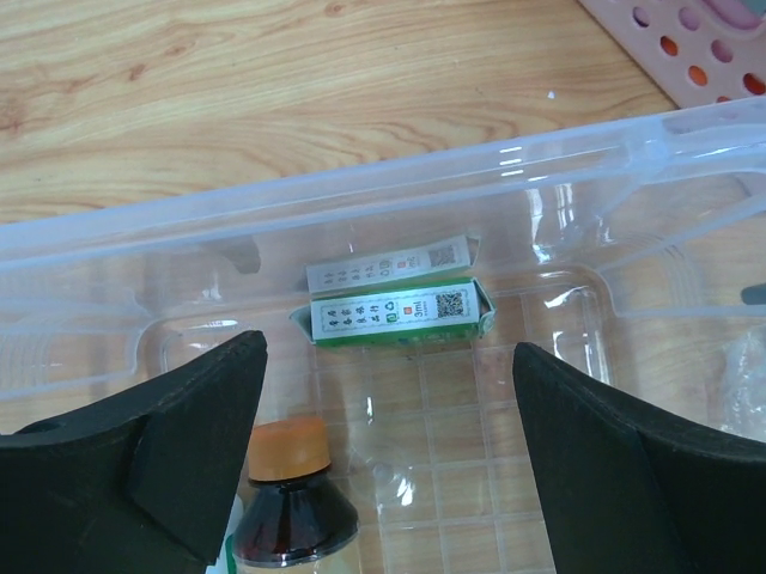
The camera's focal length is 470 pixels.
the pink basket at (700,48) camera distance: 15.3 cm
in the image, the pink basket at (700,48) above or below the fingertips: above
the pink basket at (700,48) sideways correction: 10.2 cm right
